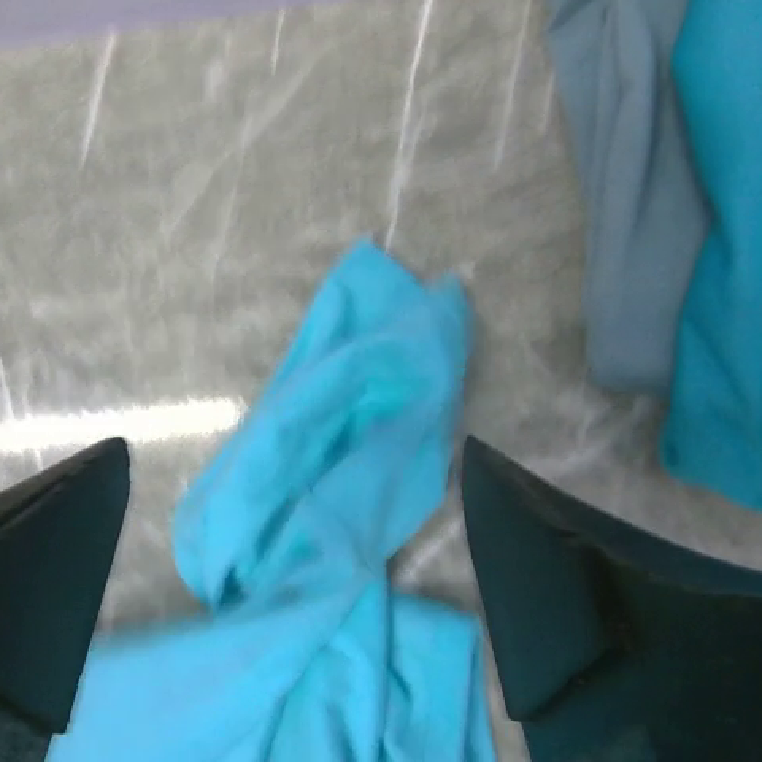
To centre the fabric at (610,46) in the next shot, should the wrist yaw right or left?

right

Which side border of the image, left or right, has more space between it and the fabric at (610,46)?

left

